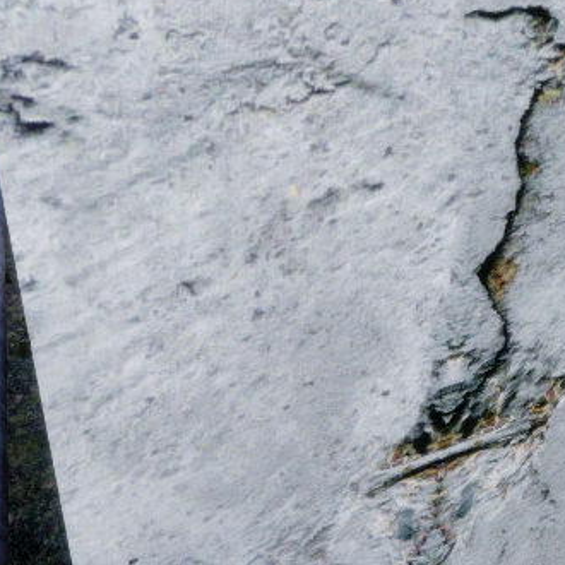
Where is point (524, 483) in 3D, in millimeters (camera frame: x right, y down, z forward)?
(866, 708, 2355)

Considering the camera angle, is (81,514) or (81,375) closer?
(81,375)

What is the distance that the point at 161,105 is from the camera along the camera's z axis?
3.49 feet

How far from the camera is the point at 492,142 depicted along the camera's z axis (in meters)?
1.52

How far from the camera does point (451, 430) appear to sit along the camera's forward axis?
6.59 feet

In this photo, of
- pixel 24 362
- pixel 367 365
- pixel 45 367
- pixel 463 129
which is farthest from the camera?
pixel 24 362

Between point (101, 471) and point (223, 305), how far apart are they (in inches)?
20.6

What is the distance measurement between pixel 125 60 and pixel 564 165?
1.31 m

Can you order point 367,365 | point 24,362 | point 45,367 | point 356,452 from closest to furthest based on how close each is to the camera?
point 45,367 → point 367,365 → point 356,452 → point 24,362

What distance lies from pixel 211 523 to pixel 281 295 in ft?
2.37

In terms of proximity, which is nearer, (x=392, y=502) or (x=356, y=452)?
(x=356, y=452)

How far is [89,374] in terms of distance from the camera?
1.28 meters

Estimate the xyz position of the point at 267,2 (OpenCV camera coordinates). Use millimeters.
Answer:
(-29, -582, 1065)

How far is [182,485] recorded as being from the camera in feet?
5.17

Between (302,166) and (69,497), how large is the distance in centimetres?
100

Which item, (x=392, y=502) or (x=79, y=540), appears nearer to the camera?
(x=79, y=540)

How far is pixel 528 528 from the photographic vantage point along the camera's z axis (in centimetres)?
251

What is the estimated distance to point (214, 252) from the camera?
129cm

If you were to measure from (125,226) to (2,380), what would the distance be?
248 inches

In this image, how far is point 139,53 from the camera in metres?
0.99

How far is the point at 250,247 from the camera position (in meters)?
1.33

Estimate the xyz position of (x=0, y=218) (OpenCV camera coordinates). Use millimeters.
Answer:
(-5838, -1304, 10583)

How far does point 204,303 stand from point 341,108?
0.57 meters
